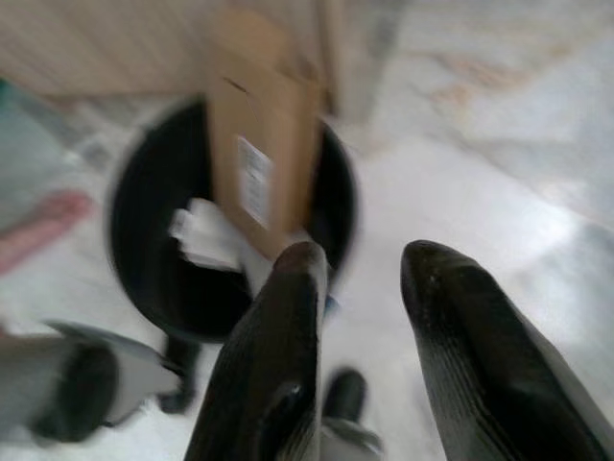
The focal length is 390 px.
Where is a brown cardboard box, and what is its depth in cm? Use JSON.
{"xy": [265, 98], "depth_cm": 33.7}
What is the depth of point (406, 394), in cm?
62.8
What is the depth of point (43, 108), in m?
0.853
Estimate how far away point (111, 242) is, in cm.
45.0
